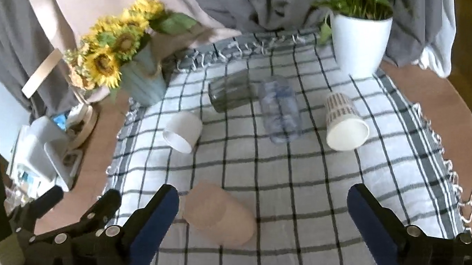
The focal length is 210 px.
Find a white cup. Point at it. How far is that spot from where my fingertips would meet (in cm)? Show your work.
Where the fingertips would meet: at (264, 184), depth: about 12.9 cm
White cup: at (183, 130), depth: about 37.5 cm
Forward = object depth - fingertip depth = 37.5 - 12.9 = 24.6 cm
Right of the fingertips: about -14.6 cm
Down from the fingertips: about -2.7 cm
Total distance = sqrt(forward^2 + right^2 + down^2) = sqrt(24.6^2 + (-14.6)^2 + (-2.7)^2) = 28.7 cm
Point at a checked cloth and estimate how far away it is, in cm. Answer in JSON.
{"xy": [308, 254], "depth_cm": 25.9}
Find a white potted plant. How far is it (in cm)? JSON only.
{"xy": [364, 46], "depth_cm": 38.4}
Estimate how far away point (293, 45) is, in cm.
56.9
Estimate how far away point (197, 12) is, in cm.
55.7
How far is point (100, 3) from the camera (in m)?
0.39
